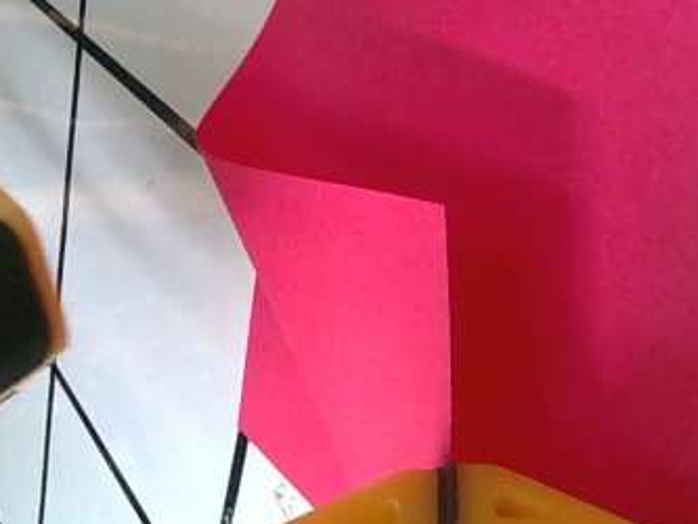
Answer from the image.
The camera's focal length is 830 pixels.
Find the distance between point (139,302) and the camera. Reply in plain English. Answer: Point (139,302) lies at roughly 20 centimetres from the camera.
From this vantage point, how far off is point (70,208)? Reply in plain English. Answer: From where the picture was taken, point (70,208) is about 23 centimetres away.
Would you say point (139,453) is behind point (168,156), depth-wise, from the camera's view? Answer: yes
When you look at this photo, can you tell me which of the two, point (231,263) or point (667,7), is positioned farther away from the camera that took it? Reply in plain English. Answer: Comparing point (231,263) with point (667,7), the object at greater depth is point (231,263).
